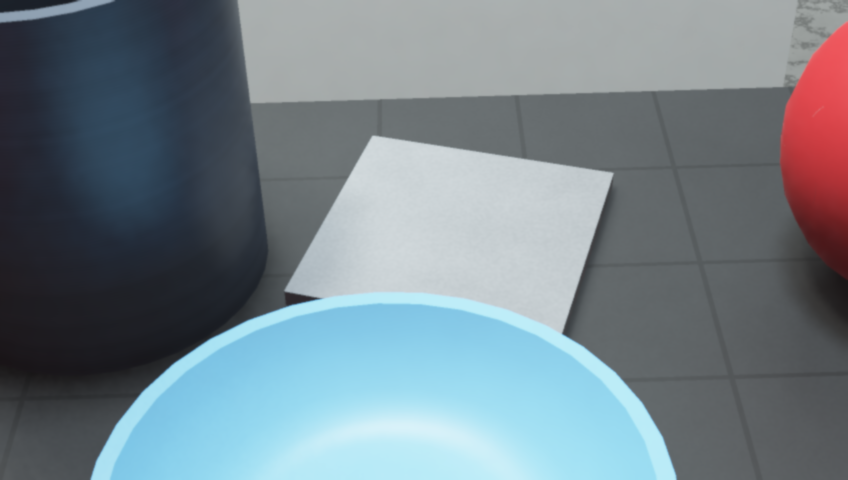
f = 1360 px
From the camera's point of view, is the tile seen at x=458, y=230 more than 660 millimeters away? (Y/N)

N

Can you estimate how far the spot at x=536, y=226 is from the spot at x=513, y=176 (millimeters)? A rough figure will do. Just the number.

18

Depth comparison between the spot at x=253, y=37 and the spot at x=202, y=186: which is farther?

spot at x=253, y=37

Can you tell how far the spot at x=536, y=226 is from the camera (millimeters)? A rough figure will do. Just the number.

291

